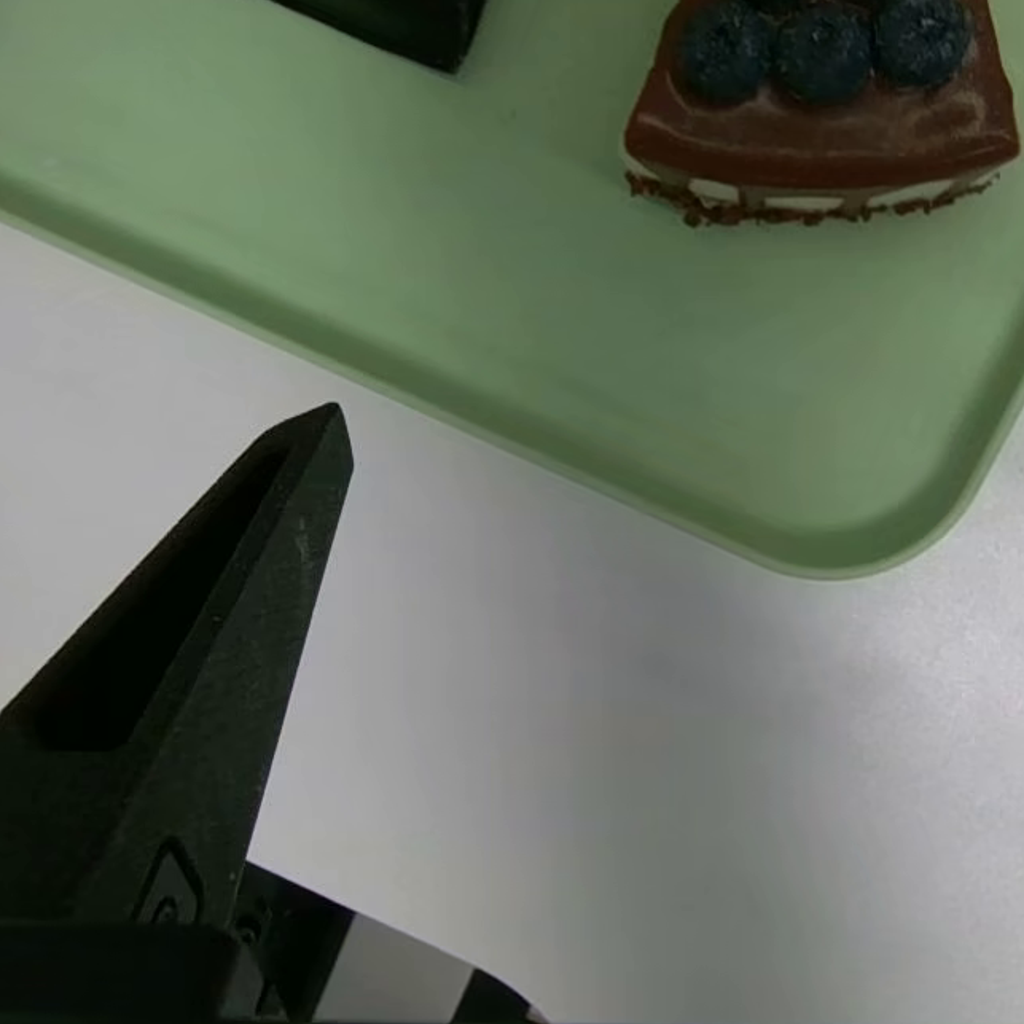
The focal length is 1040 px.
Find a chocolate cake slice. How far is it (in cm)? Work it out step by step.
Location: (824, 102)
Opposite edges: (655, 62), (1000, 62)
Apparent span = 1000 − 655 = 345 px
Real span ≈ 5.9 cm
Depth = focal length × real span ÷ apparent span = 1040 × 5.9 ÷ 345 = 17.8 cm
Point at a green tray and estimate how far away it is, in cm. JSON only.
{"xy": [766, 376], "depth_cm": 23.3}
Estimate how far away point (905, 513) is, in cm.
23.6
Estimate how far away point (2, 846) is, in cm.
6.4
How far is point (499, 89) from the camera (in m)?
0.23
